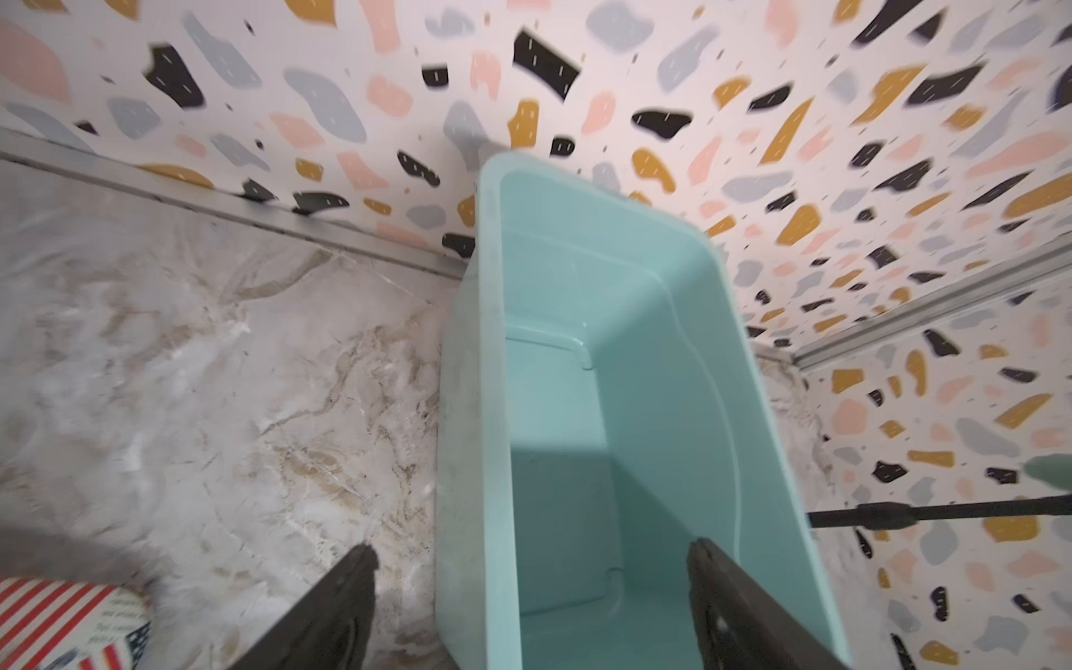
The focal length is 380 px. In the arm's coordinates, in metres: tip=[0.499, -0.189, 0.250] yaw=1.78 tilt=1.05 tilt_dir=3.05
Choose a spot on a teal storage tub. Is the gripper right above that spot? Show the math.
Teal storage tub: pixel (612, 450)
Spot straight below the gripper: (383, 568)
Offset right in the image ≈ 0.214 m
Offset up in the image ≈ 0.104 m
Image right, in the arm's axes = (cos(yaw), sin(yaw)) = (cos(1.78), sin(1.78)) = (-0.208, 0.978)
Image up, in the arm's axes = (-sin(yaw), cos(yaw)) = (-0.978, -0.208)
Move = offset right · image right + offset up · image up = 0.214 · (-0.208, 0.978) + 0.104 · (-0.978, -0.208) = (-0.146, 0.188) m
Goal = tip + move = (0.499, -0.189) + (-0.146, 0.188) = (0.353, -0.001) m
Length of the move = √((-0.146)² + 0.188²) = 0.238 m
Lined up (within 0.02 m)? 0.238 ≥ 0.02, so no
